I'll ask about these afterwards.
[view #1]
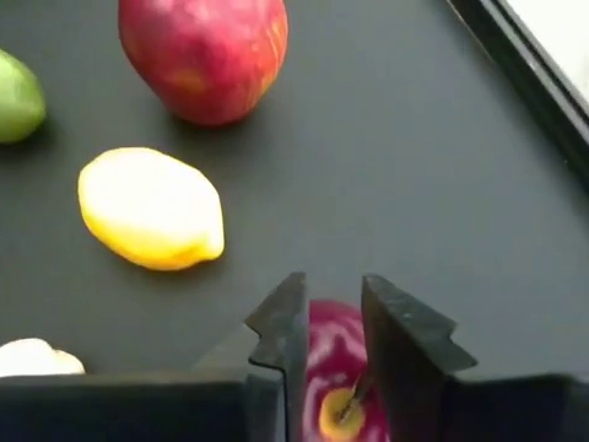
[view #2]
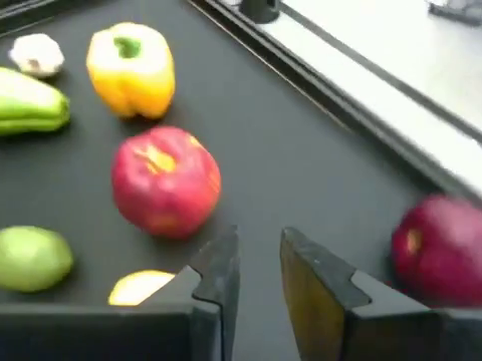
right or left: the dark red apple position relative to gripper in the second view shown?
Right.

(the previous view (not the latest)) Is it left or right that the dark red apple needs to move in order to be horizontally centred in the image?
Right.

